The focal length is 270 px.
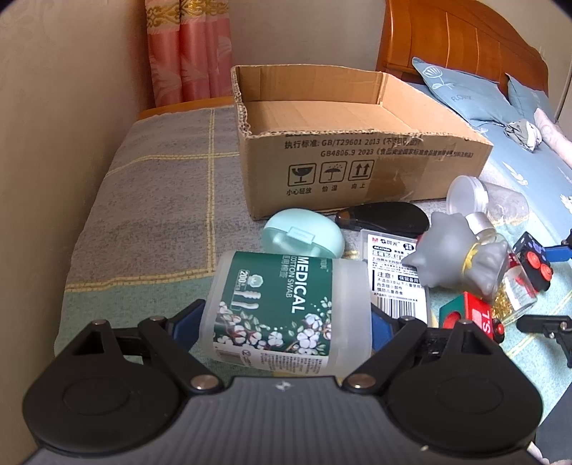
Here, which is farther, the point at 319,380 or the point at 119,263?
the point at 119,263

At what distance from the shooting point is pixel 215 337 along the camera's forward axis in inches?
4.54

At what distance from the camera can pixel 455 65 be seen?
0.942 m

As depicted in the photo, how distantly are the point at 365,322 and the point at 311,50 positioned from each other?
129.0 centimetres

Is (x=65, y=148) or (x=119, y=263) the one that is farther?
(x=65, y=148)

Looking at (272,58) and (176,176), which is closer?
(176,176)

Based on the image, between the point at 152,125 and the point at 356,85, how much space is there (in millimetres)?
324

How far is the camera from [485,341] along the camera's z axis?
2.72 inches

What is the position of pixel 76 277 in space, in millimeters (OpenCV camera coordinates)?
(-168, 31, 168)

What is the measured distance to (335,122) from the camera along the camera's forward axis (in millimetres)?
325

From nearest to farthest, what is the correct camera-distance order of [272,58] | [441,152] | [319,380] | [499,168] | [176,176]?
[319,380]
[441,152]
[176,176]
[499,168]
[272,58]

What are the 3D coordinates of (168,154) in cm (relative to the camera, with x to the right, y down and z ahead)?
(-13.1, -9.8, 27.4)

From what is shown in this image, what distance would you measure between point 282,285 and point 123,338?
7.7cm

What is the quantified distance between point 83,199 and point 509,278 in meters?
0.416

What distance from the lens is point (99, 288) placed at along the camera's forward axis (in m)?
0.166

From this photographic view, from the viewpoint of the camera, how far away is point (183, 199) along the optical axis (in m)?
0.232

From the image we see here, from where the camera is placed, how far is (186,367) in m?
0.065

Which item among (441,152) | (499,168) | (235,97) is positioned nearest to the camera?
(441,152)

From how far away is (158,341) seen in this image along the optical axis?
7.7cm

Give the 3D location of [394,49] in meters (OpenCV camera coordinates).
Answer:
(0.501, -0.855, 0.886)

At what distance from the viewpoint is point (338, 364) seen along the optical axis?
109 mm

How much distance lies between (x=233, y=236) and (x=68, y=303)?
149mm

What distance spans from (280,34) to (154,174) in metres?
1.093
